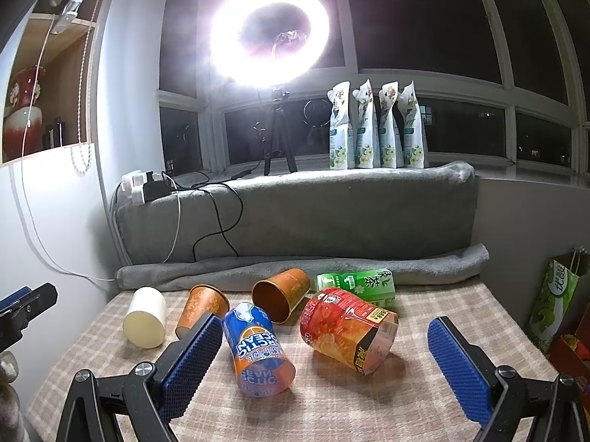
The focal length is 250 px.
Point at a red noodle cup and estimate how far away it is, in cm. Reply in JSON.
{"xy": [348, 328], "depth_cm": 25.3}
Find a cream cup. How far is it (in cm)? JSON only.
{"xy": [145, 322], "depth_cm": 29.8}
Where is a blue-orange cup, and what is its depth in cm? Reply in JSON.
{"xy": [256, 351], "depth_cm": 23.7}
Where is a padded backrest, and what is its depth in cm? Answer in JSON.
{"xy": [301, 220], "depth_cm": 46.1}
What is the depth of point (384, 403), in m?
0.224
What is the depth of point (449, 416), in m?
0.190
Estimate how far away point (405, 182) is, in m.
0.424
